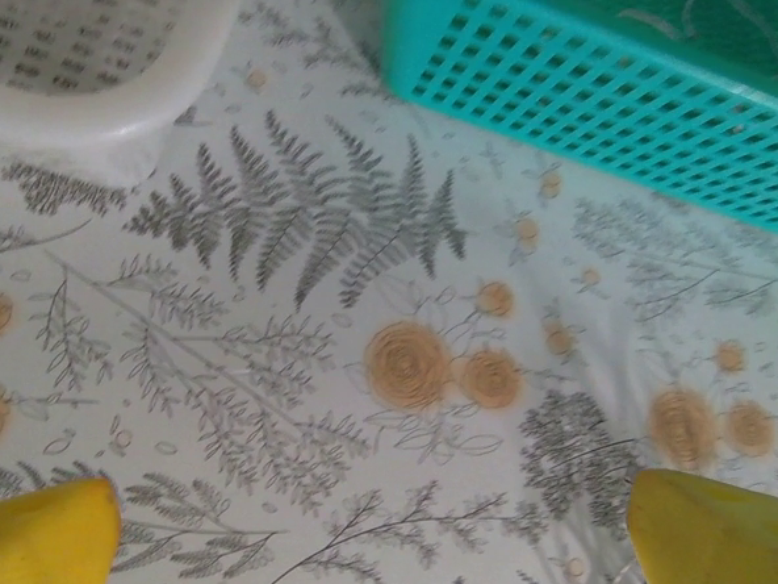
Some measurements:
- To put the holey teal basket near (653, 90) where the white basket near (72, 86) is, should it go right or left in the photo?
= left
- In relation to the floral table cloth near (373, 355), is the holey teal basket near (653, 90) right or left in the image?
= right
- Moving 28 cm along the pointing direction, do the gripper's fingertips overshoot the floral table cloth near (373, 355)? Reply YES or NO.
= YES.
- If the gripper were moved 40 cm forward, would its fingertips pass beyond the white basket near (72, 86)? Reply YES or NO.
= YES.
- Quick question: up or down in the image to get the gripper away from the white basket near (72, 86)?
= down
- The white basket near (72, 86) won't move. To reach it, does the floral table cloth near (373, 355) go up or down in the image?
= up
